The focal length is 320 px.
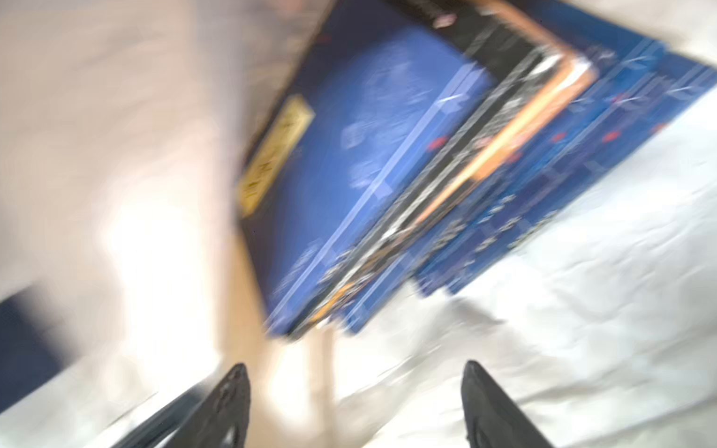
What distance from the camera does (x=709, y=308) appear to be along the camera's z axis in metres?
0.146

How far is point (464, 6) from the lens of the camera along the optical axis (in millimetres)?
158

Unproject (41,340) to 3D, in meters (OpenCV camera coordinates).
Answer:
(-0.108, 0.037, 0.109)

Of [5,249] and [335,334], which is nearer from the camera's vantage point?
[5,249]

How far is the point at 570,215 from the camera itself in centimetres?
19.4

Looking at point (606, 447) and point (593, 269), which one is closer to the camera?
point (606, 447)

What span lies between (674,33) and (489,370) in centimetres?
21.3

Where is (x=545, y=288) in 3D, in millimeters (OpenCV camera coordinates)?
(111, 35, 193)

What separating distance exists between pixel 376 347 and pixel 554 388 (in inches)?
4.49

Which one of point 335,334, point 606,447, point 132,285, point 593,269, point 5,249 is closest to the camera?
point 5,249

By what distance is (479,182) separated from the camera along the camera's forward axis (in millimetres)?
172

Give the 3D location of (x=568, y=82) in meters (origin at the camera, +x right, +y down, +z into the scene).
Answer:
(0.094, -0.060, 0.139)

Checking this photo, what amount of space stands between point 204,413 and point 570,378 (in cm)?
17.5

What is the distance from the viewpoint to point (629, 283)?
16.7cm

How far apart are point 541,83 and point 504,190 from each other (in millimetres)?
76

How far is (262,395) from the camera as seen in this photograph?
211 mm

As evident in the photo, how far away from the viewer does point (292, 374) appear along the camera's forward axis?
0.740ft

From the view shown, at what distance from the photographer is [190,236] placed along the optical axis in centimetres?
14.3

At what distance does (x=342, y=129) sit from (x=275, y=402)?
0.169 m

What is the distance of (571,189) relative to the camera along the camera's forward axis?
0.192 metres

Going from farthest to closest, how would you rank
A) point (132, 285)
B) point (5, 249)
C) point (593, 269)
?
1. point (593, 269)
2. point (132, 285)
3. point (5, 249)

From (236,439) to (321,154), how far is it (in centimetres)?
15.1
